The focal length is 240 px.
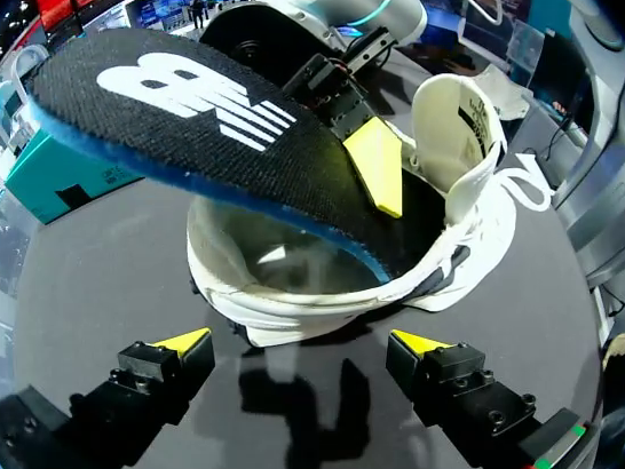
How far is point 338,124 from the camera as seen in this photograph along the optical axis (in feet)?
0.37

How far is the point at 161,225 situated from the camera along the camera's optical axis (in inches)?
9.23

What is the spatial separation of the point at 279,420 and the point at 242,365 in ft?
0.18

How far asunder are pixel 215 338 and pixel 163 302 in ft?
0.22

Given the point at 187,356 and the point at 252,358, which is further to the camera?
the point at 252,358

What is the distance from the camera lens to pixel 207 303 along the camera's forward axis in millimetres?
191

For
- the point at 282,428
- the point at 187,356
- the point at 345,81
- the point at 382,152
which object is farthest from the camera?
the point at 282,428

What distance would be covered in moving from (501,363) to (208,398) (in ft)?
0.87

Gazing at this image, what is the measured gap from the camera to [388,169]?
0.315ft

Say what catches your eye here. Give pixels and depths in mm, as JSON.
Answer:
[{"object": "tongue", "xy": [460, 116], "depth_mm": 98}]

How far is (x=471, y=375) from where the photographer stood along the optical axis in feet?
0.19

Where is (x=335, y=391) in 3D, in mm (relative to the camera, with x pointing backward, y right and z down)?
(-156, 18, 119)

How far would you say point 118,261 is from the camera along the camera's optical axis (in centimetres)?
21.1

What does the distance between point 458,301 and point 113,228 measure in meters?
0.40

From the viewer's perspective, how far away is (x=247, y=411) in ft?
0.48

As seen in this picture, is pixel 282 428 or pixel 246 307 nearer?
pixel 246 307

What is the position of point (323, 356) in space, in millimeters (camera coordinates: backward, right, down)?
(-171, 9, 94)

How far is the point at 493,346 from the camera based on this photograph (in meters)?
0.16
